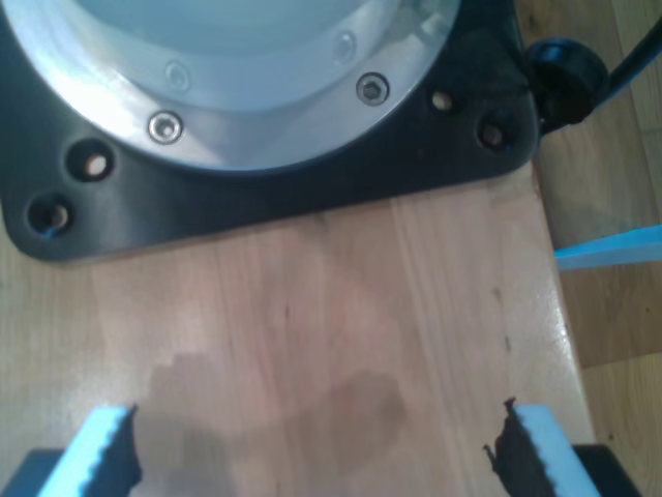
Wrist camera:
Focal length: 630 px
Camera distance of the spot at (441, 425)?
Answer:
~177 millimetres
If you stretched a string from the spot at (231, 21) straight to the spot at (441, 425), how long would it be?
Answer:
~127 millimetres
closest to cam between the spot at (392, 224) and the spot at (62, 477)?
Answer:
the spot at (62, 477)
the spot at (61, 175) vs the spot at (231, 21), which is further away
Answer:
the spot at (61, 175)
